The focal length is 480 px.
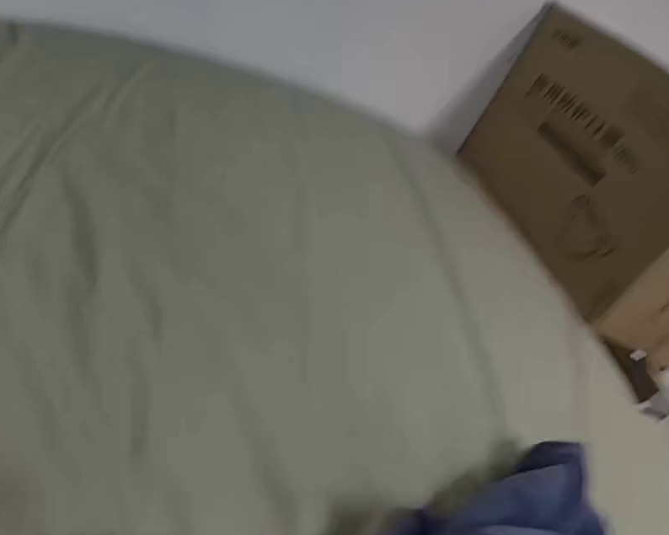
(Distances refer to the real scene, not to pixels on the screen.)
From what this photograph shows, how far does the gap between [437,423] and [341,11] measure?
0.880 metres

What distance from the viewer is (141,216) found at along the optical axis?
0.373 metres

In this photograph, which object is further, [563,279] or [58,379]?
[563,279]

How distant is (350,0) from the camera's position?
0.948 meters

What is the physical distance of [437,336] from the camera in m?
0.478

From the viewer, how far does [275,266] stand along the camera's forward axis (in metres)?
0.414

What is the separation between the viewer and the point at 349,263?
1.587ft

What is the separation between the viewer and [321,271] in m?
0.446

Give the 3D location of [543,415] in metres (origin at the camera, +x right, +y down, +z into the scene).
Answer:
(0.244, 0.148, 0.504)

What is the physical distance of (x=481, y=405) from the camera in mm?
439

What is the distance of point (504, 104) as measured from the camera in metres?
1.152

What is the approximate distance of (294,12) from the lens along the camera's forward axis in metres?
0.933

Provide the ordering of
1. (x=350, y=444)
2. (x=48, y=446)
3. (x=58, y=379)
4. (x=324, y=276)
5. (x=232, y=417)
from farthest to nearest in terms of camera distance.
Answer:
(x=324, y=276)
(x=350, y=444)
(x=232, y=417)
(x=58, y=379)
(x=48, y=446)

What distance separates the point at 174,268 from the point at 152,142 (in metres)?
0.196

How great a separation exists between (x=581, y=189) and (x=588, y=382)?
43.3 cm

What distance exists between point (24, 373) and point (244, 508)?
14.8 centimetres

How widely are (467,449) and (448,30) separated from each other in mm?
974

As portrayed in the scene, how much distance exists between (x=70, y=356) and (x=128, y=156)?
253 mm

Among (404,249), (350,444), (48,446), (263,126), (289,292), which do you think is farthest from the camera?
(263,126)

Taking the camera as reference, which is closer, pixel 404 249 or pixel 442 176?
pixel 404 249

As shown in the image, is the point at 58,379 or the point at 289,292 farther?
the point at 289,292

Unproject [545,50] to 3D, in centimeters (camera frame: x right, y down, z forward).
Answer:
(53.1, -53.0, 106.0)

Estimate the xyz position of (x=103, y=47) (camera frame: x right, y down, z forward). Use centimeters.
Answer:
(-31.9, -35.8, 64.2)
